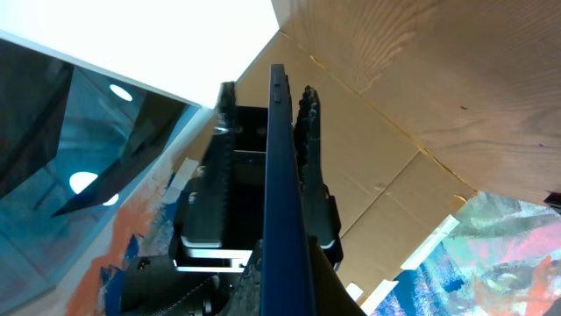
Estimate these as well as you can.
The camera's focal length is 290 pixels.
### How long would a straight line from the spot at (237,95) to the spot at (434,204) be? (Unit: centimetres) Round it.
74 centimetres

### Check if the spot at (106,228) is closer to camera than the spot at (76,13). True or false?
false

### Can you see whether the spot at (434,204) or the spot at (529,46) is farther from the camera?
the spot at (434,204)

### Distance of the spot at (169,211) from the lens? (Unit: centimetres) Round it.
99 centimetres

